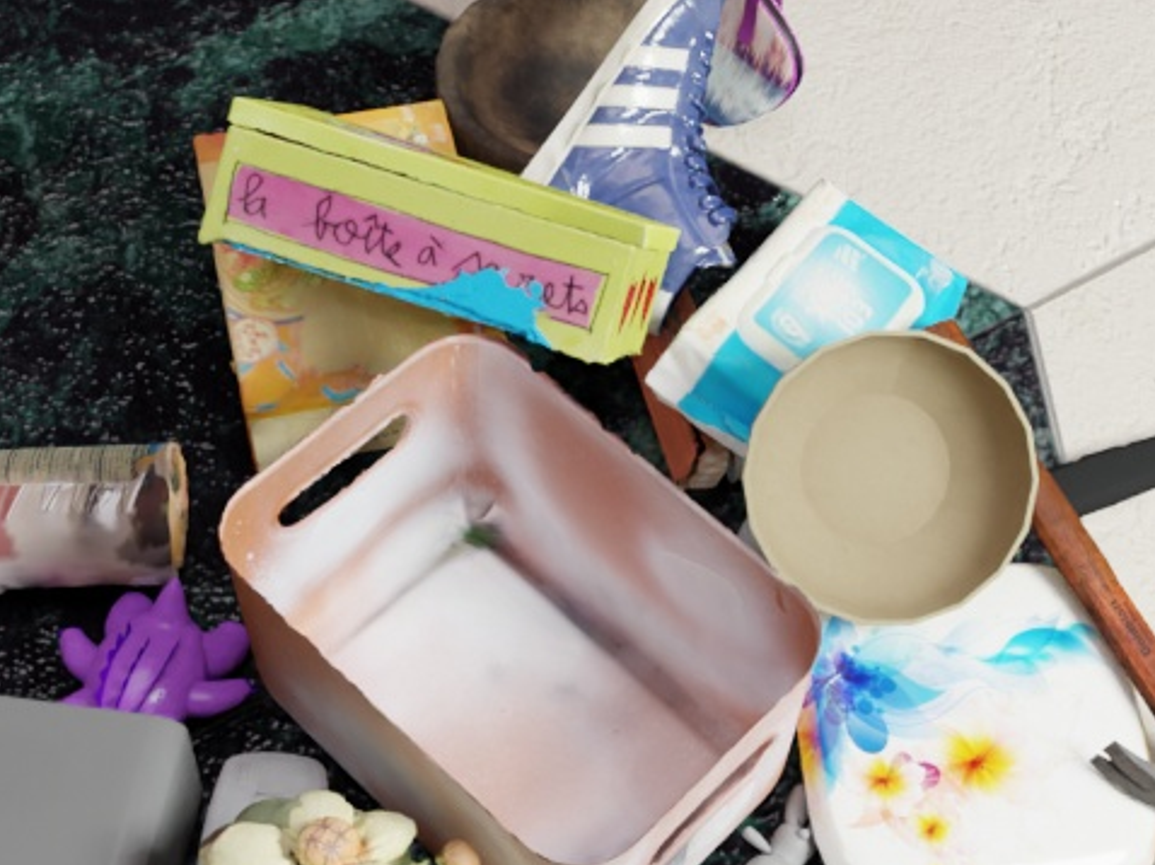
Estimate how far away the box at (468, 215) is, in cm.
114.3
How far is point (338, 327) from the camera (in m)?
1.21
